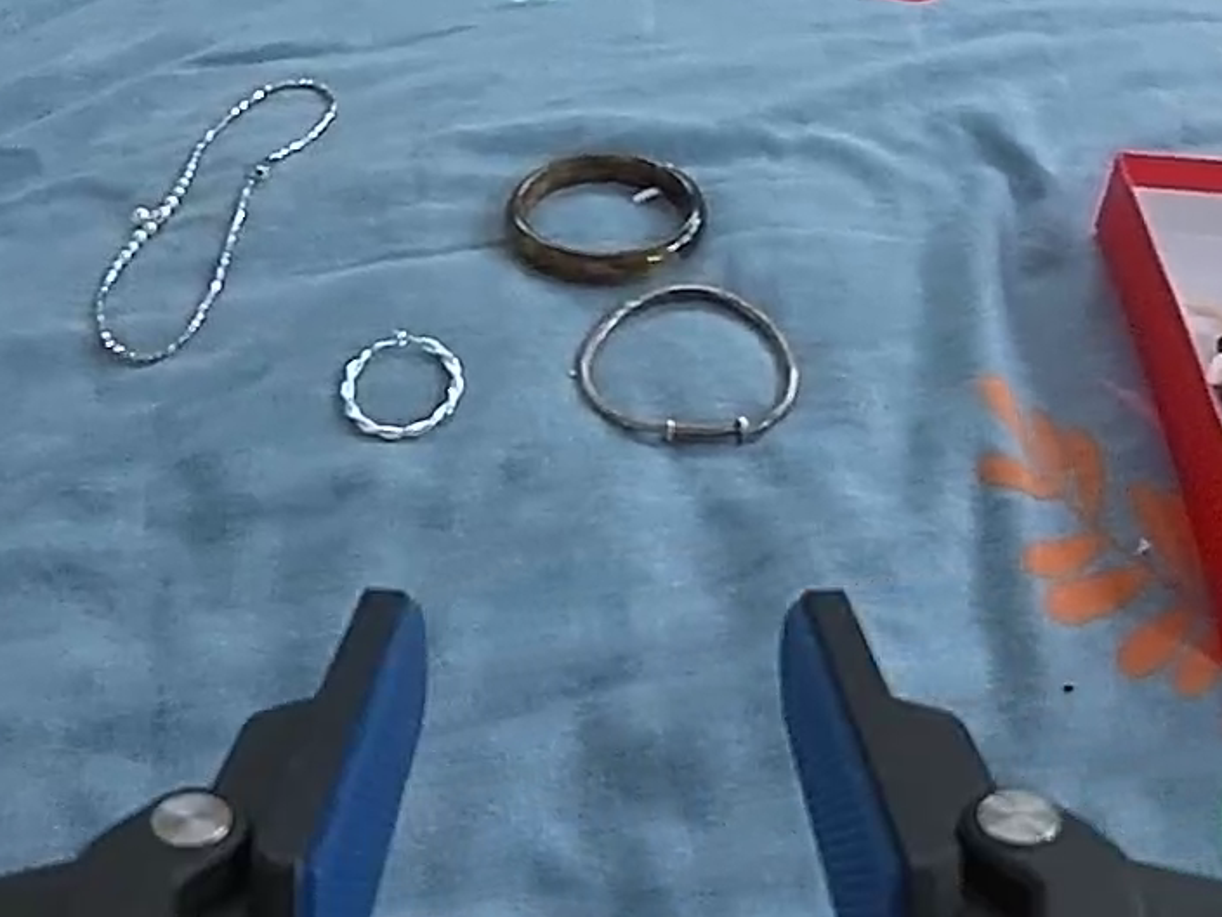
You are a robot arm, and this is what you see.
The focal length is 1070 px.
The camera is 0.257 m above the bed.
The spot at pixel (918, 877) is 0.178 m above the bed.
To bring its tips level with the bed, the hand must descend 0.140 m.
